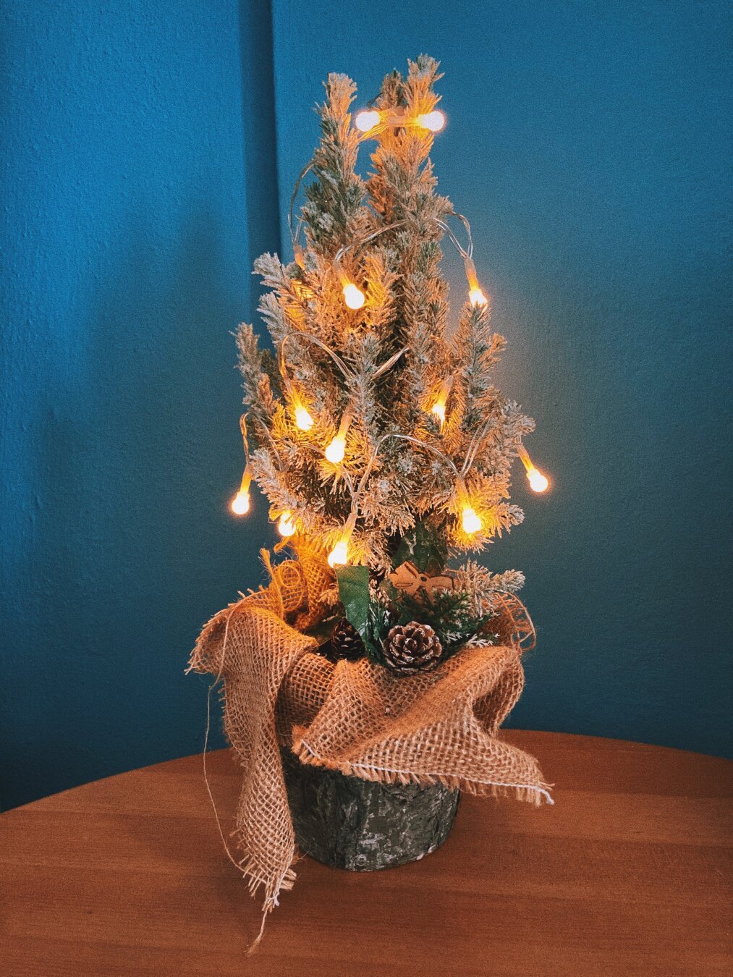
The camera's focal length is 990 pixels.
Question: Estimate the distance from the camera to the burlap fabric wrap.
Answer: Approx. 0.530 m.

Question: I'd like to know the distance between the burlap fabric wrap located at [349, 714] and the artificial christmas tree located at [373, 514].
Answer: Approx. 0.115 m.

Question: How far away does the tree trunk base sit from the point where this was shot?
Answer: Approx. 0.557 m.

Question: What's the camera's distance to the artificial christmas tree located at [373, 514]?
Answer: Approx. 0.574 m.

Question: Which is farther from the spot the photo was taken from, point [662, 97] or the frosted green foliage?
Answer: Point [662, 97].

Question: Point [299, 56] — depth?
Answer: Approx. 0.728 m.

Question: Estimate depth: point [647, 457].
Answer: Approx. 0.758 m.

